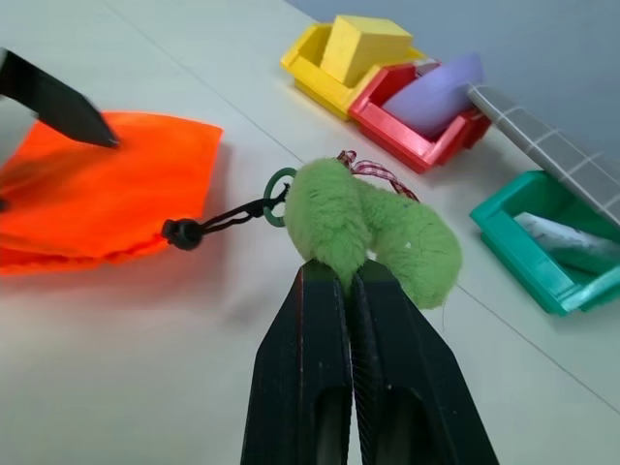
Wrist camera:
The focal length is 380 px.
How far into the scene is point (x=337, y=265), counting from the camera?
Roughly 8.8 cm.

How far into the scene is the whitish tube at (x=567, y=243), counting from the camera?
Roughly 35.9 cm.

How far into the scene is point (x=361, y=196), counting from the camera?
Roughly 11.9 cm.

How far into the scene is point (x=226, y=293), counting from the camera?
Roughly 25.9 cm.

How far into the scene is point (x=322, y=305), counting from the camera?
Roughly 7.3 cm.

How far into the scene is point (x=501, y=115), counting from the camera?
Roughly 36.1 cm.

